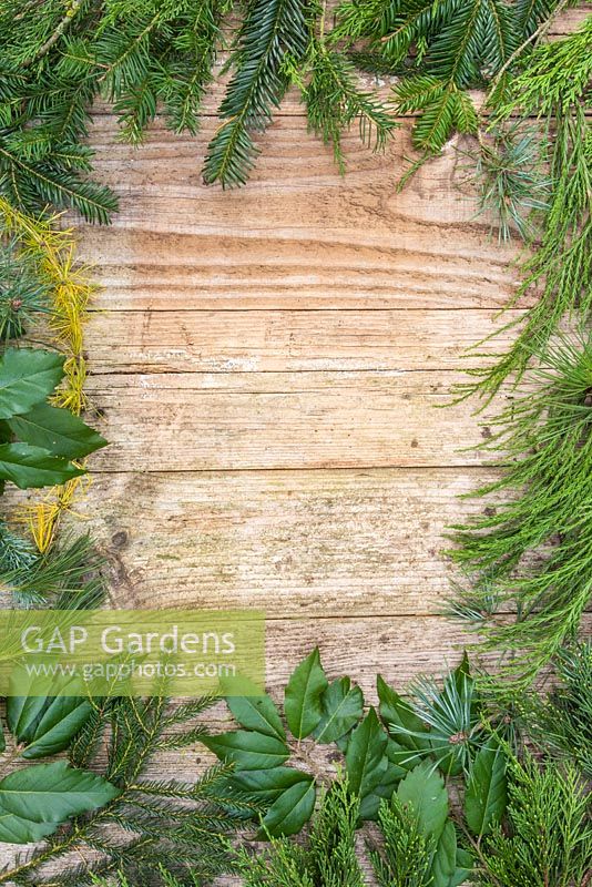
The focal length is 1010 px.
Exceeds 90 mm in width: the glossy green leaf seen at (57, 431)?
No

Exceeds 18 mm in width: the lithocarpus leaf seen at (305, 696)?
Yes

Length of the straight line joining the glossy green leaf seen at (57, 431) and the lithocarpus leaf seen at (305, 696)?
404 mm

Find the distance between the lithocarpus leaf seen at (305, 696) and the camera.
1136 mm

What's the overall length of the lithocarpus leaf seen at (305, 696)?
105 mm

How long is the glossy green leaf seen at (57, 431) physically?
105 mm

